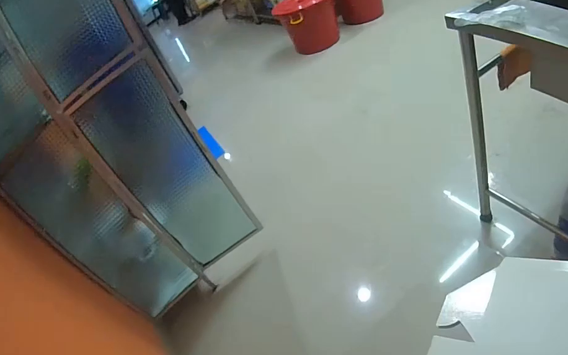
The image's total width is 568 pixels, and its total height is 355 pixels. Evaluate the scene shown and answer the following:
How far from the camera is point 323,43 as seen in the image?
277.1 cm

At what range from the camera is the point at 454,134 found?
1884 mm

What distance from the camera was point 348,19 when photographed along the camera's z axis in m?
2.97

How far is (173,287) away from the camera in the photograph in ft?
5.14

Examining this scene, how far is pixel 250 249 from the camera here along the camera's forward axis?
1.70 m

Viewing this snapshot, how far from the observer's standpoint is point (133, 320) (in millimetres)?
1270

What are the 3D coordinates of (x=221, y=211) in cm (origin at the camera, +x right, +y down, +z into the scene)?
(-26.3, 13.2, 157.0)

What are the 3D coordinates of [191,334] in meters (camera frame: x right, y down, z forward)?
(-0.418, 0.620, 1.471)

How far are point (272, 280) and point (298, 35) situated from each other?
197.6 centimetres

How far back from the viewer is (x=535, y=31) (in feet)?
2.08

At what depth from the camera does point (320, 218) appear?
171.7 cm

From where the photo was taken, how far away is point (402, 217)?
1.67 metres

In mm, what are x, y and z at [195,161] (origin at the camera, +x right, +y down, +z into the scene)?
(-334, -67, 1402)
